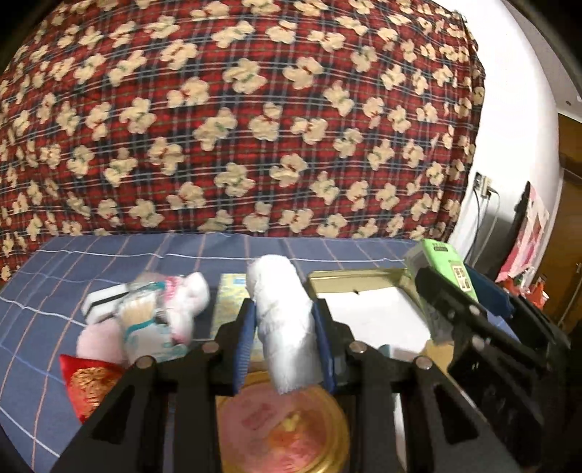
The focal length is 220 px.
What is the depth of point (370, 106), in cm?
39.7
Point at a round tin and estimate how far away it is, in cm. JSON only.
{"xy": [267, 430], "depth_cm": 11.2}
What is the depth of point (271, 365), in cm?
9.5
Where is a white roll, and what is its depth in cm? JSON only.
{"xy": [286, 322], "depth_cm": 10.1}
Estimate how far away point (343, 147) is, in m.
0.439
